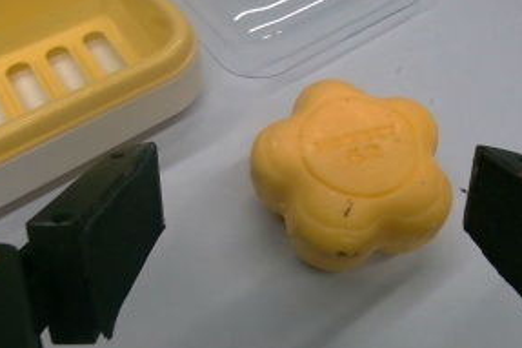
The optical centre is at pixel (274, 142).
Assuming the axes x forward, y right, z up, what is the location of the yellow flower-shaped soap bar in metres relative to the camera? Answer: (0.116, 0.021, -0.010)
